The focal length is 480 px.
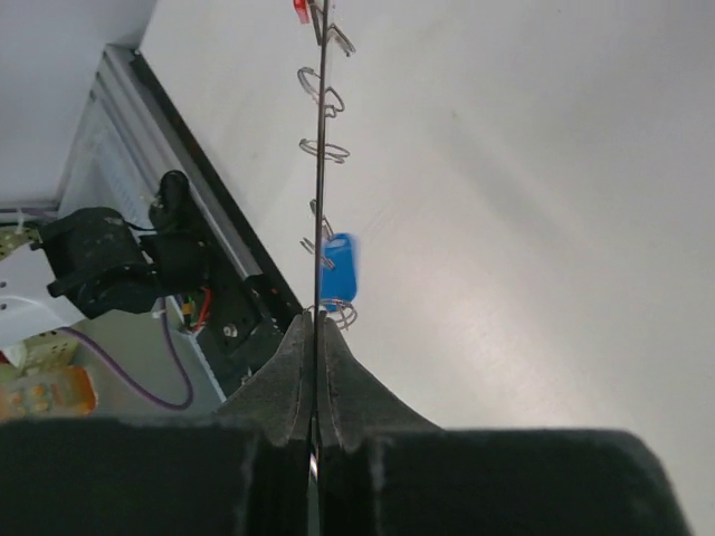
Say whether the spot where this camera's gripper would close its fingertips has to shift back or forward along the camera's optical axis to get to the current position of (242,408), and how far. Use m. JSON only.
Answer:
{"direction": "back", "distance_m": 0.072}

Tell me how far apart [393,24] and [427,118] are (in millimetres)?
73

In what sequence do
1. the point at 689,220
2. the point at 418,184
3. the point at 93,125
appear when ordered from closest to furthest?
the point at 689,220
the point at 418,184
the point at 93,125

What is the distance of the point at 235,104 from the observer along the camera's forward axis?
44.2cm

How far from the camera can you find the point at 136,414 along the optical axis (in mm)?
617

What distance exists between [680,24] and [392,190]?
18.1cm

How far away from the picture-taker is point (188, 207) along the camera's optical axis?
0.490m

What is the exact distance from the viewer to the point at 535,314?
30.3 centimetres

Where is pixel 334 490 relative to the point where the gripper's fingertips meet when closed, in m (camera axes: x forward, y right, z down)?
(-0.099, 0.011, 0.006)

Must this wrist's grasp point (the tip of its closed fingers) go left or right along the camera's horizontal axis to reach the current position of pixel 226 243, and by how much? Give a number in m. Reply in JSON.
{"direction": "left", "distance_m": 0.115}

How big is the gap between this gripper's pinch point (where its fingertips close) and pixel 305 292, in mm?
269

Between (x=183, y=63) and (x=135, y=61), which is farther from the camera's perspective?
(x=135, y=61)

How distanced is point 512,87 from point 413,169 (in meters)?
0.080

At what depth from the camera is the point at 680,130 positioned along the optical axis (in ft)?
0.822

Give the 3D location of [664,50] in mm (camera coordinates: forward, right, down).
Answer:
(251, 152, -108)

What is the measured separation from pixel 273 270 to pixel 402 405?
14.59 inches

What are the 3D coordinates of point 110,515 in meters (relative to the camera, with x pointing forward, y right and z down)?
(0.028, -0.015, 0.015)

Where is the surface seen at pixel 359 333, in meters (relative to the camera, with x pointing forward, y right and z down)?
(0.385, 0.000, 0.052)

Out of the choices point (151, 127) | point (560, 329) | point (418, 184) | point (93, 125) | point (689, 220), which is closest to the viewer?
point (689, 220)

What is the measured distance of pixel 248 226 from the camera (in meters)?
0.452

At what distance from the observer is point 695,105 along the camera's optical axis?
0.808 ft

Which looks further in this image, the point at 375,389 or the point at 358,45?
the point at 358,45

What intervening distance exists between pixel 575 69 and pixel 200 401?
18.31 inches

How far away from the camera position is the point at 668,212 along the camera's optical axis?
0.257 m

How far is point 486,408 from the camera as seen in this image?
32.9cm

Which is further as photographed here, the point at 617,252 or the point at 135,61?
the point at 135,61

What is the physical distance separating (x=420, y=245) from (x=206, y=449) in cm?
31.8
